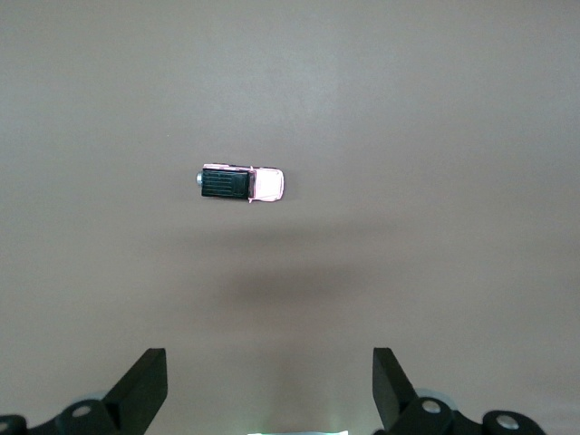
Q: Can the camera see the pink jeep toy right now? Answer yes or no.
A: Yes
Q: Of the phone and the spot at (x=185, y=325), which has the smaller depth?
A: This photo doesn't show any phone.
